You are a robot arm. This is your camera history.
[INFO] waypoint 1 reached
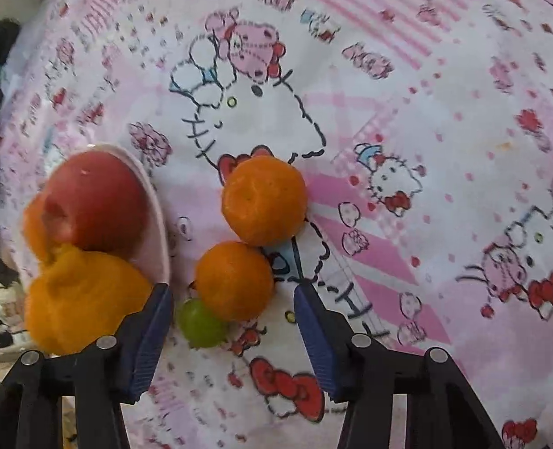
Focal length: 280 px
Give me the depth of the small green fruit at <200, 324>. Relative to the camera, the small green fruit at <200, 324> sits at a depth of 154 mm.
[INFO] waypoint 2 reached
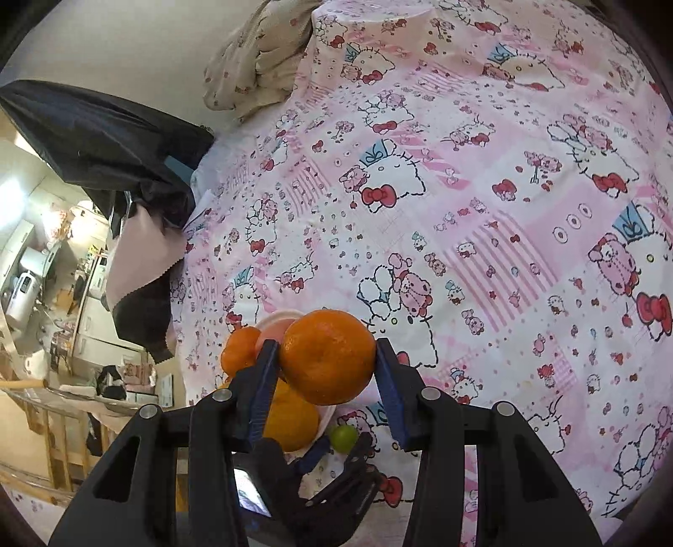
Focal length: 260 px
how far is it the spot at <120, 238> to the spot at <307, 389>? Measured point to point, the spot at <120, 238> and the spot at <307, 389> are 810 mm apart.
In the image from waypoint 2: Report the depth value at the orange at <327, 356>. In camera coordinates, the orange at <327, 356> has a depth of 105 mm.
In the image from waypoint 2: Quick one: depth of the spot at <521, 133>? The spot at <521, 133> lies at roughly 217 mm from the camera.
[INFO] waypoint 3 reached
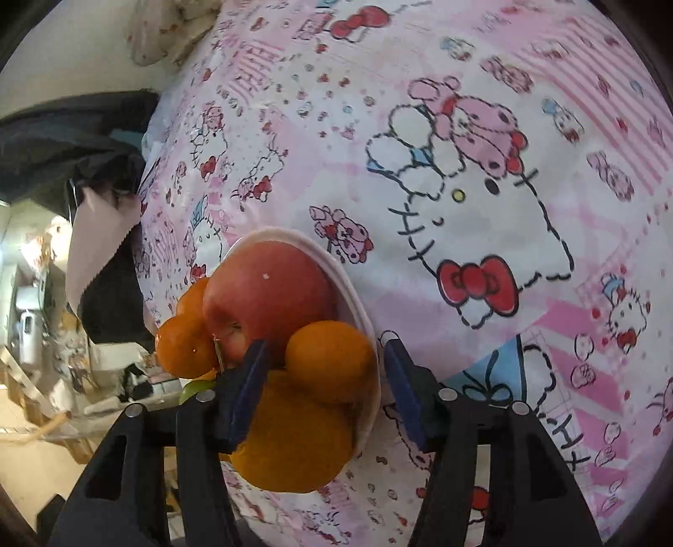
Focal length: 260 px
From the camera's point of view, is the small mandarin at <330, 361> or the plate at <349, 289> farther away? Between the small mandarin at <330, 361> and the plate at <349, 289>, the one that lies farther from the camera is the plate.
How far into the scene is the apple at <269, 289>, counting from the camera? Judging by eye, the apple at <269, 289> is 132 mm from the camera.
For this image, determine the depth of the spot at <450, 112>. From where the picture was taken, the spot at <450, 112> is about 108 mm away.
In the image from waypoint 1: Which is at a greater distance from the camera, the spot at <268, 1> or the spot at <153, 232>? Between the spot at <268, 1> and the spot at <153, 232>, the more distant from the lens is the spot at <153, 232>.
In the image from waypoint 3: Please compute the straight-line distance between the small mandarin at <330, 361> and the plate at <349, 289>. The distance separating the small mandarin at <330, 361> and the plate at <349, 289> is roughly 46 mm.
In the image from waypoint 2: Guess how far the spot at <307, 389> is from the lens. Measured from the camera, the spot at <307, 389> is 105 mm away.
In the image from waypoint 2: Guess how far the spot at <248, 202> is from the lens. The spot at <248, 202> is at a depth of 566 mm.
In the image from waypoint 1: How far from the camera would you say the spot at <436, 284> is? The distance between the lens and the spot at <436, 284> is 115 mm.
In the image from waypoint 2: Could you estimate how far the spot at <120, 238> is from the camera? The spot at <120, 238> has a depth from the camera of 600 mm.
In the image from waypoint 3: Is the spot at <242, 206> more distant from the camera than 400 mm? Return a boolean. false
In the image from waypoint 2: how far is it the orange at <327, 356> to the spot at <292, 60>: From the orange at <327, 356> to the spot at <292, 60> it is 849 mm.
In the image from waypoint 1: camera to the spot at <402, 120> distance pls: The distance between the lens and the spot at <402, 120> is 117 mm.
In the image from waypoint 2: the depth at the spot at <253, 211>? The spot at <253, 211> appears at a camera distance of 543 mm.
